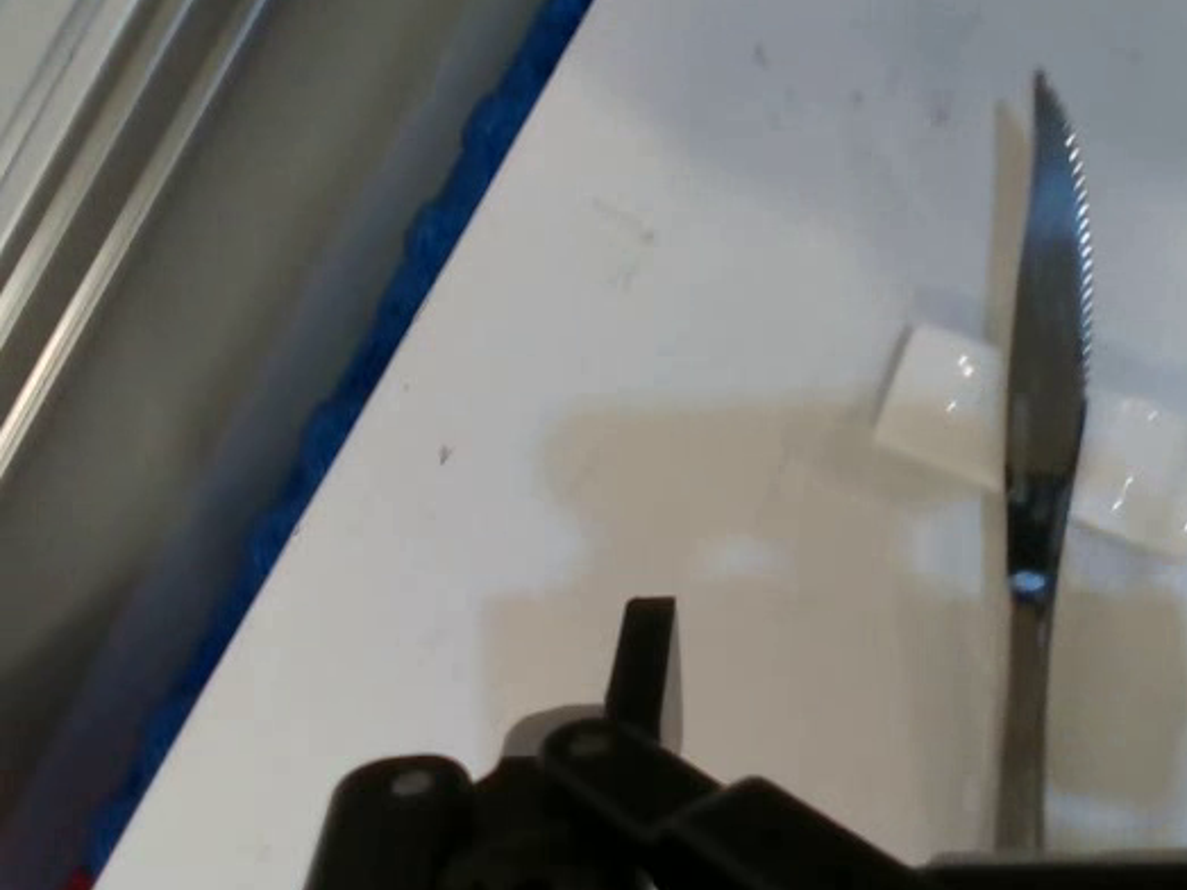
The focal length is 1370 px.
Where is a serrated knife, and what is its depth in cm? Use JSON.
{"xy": [1042, 462], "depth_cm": 30.9}
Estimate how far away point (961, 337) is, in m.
0.318
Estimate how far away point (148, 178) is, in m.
0.436
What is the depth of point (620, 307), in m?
0.351
